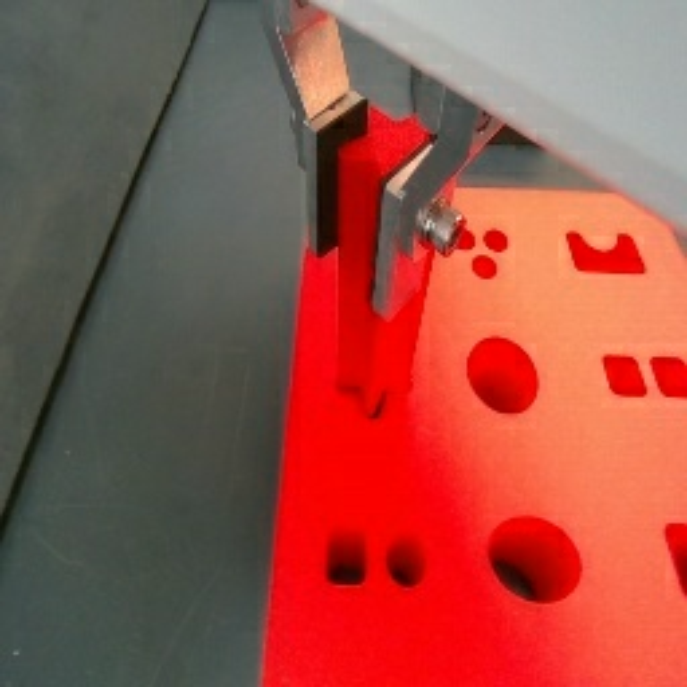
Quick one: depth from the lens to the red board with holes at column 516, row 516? 181 mm
